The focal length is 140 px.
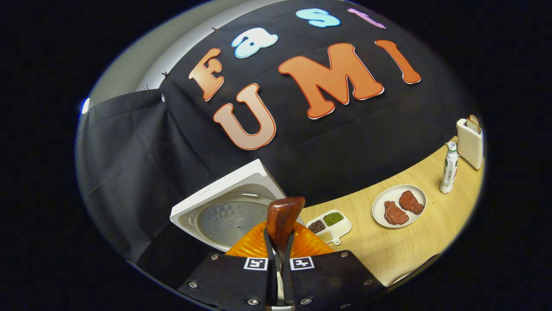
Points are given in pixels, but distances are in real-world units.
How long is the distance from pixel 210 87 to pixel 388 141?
0.935 m

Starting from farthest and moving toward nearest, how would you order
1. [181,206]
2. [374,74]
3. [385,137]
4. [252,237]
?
1. [385,137]
2. [374,74]
3. [181,206]
4. [252,237]

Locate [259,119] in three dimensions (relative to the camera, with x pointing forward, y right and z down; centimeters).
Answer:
(60.6, -7.9, -20.4)

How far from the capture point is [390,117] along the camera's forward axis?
419 mm

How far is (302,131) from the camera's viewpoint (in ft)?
1.893

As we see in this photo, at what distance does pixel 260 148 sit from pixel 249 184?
0.502m

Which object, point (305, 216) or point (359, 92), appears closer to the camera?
point (359, 92)

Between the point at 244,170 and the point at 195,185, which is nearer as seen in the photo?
the point at 244,170

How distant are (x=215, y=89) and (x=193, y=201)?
664mm

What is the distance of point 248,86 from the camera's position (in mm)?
542

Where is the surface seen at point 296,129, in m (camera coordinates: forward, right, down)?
(0.581, 0.085, -0.139)

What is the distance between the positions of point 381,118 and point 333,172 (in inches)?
14.42

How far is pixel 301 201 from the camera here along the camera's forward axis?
0.335 feet

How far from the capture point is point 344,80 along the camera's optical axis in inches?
16.51

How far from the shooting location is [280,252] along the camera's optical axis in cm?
9.7

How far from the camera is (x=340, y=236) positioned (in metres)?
0.351

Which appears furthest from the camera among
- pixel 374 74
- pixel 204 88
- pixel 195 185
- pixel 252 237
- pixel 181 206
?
pixel 195 185

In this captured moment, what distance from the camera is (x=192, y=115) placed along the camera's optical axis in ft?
2.362

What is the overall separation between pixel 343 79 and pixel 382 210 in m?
0.574

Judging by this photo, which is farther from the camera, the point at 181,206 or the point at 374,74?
the point at 374,74

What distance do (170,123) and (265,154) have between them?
709 millimetres

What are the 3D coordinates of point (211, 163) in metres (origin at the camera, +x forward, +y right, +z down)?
(0.821, -0.421, 0.041)

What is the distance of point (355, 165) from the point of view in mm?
566
